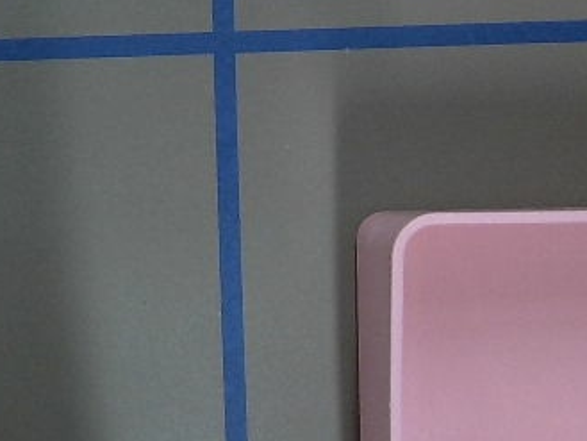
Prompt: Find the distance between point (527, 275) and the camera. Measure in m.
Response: 0.392 m

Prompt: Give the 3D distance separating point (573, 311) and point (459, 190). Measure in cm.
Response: 7.5 cm

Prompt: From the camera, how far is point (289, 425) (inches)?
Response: 15.3 in

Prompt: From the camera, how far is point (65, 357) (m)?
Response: 0.373 m

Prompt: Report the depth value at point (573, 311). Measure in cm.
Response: 39.6 cm

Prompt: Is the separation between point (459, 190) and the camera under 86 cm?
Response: yes

